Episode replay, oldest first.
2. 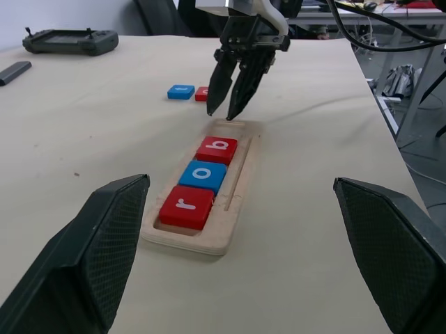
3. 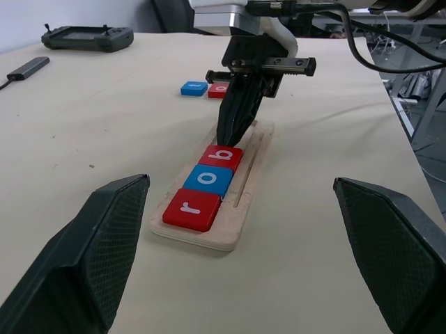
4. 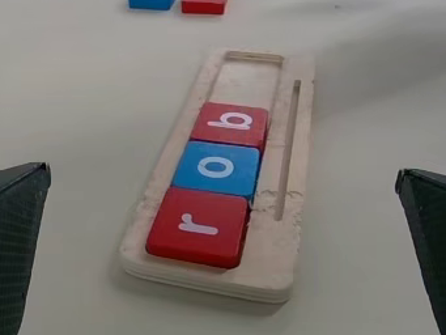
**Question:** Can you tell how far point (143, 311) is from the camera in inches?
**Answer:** 7.1

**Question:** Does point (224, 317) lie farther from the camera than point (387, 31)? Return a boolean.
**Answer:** False

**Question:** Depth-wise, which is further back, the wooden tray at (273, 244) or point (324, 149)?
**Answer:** point (324, 149)

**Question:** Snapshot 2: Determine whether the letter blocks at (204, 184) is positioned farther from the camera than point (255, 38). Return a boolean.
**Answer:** False

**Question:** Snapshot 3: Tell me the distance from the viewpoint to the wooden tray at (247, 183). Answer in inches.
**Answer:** 8.6

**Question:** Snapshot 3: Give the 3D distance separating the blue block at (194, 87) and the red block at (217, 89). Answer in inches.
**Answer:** 1.6

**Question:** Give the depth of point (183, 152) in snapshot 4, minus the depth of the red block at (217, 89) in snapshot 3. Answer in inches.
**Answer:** -5.3

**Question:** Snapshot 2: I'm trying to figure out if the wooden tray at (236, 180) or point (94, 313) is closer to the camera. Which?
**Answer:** point (94, 313)

